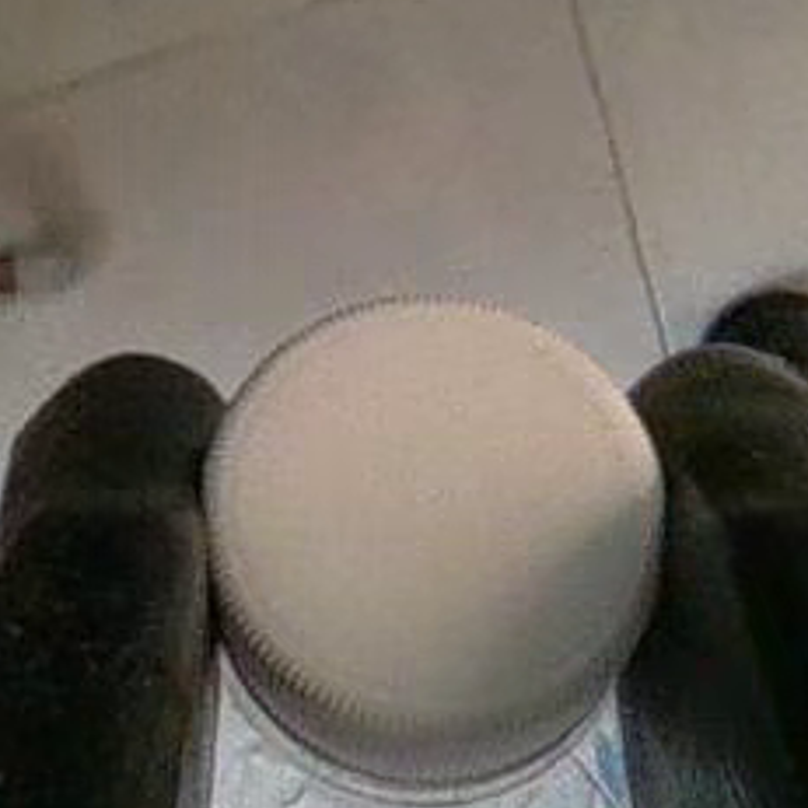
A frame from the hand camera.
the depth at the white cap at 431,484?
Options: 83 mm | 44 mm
83 mm
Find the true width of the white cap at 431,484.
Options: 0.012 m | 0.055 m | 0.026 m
0.026 m
